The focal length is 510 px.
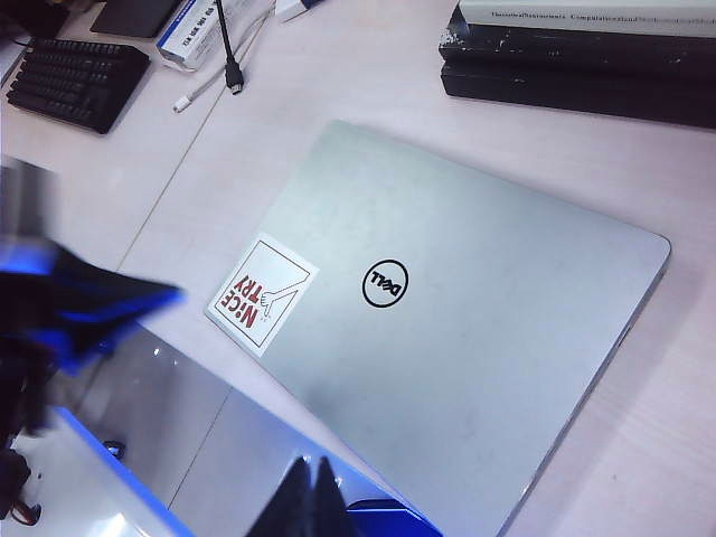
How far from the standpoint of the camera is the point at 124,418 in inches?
64.86

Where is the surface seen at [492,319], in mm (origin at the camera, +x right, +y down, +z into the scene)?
(89, 36, 353)

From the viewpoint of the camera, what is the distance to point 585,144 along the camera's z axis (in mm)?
386

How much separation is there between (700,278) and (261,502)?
124.3cm

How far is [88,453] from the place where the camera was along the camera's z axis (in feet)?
1.707

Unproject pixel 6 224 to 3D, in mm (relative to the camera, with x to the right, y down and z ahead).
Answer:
(-170, -20, 242)

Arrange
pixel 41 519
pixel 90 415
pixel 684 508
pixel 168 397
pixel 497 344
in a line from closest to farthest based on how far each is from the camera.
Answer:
pixel 684 508 < pixel 497 344 < pixel 41 519 < pixel 168 397 < pixel 90 415

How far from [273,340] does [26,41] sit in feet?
3.215

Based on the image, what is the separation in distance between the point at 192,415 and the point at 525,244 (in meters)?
1.385

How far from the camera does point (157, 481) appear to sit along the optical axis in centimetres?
149.3

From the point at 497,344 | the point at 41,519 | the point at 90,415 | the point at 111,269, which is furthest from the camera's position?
the point at 90,415

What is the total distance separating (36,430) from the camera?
0.269m

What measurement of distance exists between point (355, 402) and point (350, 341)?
4.7 cm

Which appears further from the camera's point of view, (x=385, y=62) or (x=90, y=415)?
(x=90, y=415)

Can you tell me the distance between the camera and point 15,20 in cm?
95.7

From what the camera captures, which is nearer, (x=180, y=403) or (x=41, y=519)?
(x=41, y=519)

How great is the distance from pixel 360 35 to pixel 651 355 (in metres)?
0.434

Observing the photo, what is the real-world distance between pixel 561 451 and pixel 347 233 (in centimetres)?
23.4

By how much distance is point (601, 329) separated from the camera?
1.047 ft

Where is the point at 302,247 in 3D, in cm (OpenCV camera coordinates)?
(-5.6, -1.7, 45.8)

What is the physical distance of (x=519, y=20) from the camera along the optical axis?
0.388m

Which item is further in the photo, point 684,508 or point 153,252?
point 153,252

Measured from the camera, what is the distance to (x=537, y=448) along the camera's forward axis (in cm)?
31.3
